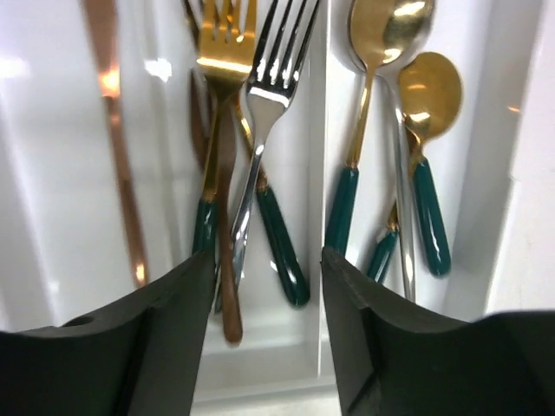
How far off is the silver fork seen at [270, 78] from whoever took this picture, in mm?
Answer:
174
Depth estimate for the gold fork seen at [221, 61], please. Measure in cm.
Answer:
15.1
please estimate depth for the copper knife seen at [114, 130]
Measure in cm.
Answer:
17.4
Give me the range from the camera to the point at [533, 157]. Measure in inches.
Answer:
8.7
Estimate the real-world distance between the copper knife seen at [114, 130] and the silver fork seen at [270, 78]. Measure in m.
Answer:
0.084
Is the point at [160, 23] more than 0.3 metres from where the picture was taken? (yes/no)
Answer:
No
